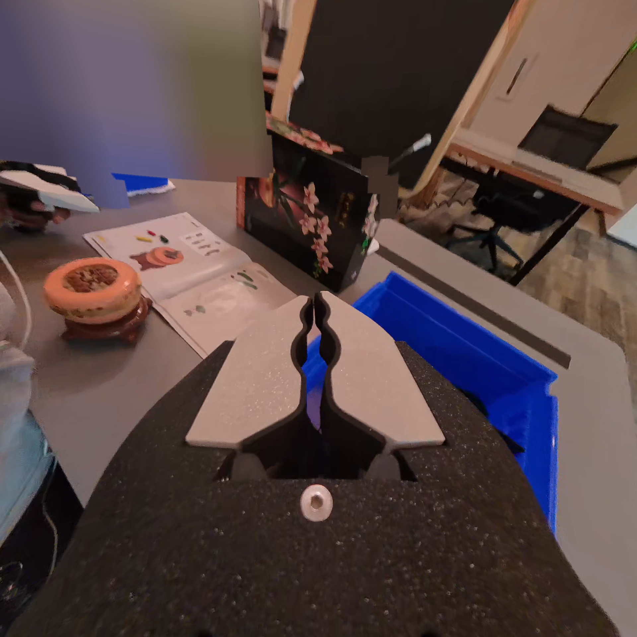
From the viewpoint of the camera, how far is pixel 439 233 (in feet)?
7.81

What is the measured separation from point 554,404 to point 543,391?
2.4 centimetres

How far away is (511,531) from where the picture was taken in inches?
1.93

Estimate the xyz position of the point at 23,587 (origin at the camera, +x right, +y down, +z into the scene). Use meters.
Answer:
(-0.290, 0.264, 0.263)

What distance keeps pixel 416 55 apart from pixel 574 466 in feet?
1.86

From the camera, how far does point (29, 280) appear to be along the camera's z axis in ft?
1.14

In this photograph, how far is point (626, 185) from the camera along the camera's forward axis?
3453mm

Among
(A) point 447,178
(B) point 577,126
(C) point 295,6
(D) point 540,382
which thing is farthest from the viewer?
(A) point 447,178

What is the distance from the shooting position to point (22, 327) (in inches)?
11.91

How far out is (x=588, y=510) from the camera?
297 millimetres

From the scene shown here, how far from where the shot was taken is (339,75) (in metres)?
0.42

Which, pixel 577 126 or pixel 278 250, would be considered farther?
pixel 577 126

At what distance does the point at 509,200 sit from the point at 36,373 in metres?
2.06

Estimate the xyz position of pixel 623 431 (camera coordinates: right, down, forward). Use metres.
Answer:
(0.440, 0.164, 0.386)

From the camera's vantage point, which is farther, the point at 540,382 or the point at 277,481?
the point at 540,382

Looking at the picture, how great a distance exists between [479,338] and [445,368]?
63mm

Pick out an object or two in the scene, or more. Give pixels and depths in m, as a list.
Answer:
- pot [93, 293]: 0.266 m
- blue bin [448, 344]: 0.337 m

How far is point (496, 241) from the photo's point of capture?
2.10m
